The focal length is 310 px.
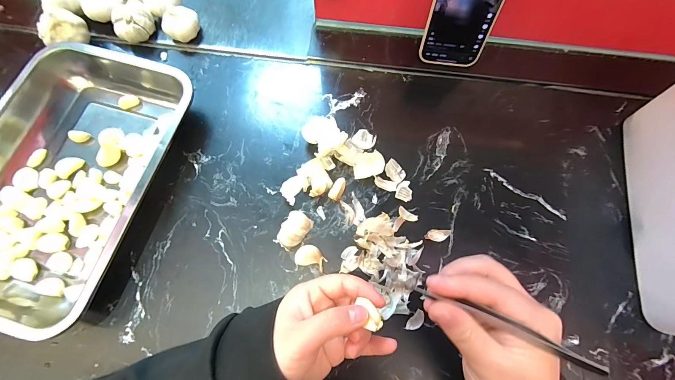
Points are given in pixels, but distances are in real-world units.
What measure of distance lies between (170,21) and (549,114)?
51.4 cm

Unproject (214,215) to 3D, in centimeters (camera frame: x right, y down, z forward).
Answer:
(-14.8, 3.0, 36.9)

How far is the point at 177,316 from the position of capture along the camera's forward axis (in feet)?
1.09

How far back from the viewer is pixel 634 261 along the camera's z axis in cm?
34.9

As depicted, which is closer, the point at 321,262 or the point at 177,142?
the point at 321,262

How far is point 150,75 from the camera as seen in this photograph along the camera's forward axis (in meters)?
0.42

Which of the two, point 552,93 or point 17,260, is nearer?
point 17,260

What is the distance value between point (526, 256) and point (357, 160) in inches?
8.85

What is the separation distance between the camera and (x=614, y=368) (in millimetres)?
314

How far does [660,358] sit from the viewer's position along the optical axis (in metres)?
0.32

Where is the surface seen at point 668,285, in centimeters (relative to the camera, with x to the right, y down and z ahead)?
(32.7, 9.5, 30.4)

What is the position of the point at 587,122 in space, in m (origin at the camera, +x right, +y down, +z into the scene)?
(0.322, -0.087, 0.396)

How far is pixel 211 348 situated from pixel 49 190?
0.940 feet

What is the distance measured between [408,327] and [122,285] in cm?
31.7

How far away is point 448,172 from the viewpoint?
381 mm

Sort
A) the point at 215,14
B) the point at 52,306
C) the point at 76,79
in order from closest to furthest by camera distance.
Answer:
the point at 52,306
the point at 76,79
the point at 215,14

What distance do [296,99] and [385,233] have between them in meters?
0.21

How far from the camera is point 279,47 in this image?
1.418ft

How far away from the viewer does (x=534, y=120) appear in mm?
397

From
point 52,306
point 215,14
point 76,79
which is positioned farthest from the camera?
point 215,14

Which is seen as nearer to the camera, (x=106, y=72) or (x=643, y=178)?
(x=643, y=178)

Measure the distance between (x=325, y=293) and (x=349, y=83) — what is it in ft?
0.93

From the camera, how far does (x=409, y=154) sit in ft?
1.27
